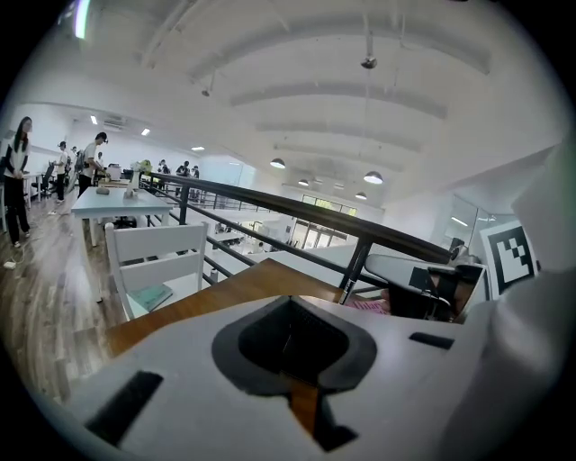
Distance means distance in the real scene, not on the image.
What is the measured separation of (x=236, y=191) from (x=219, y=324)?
0.772 m

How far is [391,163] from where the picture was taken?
3.286 metres

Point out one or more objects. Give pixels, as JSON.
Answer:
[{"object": "dark box", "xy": [421, 293]}]

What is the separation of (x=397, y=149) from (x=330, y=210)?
13.486 feet

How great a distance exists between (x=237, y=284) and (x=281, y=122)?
4.470 metres

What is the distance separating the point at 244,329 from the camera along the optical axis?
0.194 ft

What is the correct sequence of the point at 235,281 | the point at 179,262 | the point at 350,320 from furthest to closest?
1. the point at 179,262
2. the point at 235,281
3. the point at 350,320

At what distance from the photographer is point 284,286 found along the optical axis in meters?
0.437

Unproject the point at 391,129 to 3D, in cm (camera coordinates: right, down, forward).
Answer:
(248.5, -235.3, 228.4)

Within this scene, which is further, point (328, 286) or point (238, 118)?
point (238, 118)

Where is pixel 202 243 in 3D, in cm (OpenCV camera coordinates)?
(-35.1, 6.1, 51.2)

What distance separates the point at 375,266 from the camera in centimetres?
13.8

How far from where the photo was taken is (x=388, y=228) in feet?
1.530

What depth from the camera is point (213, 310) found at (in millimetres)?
264

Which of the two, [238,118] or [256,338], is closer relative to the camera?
[256,338]

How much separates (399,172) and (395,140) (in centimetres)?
131.8

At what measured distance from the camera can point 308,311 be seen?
82 millimetres

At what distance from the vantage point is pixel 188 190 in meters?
1.024
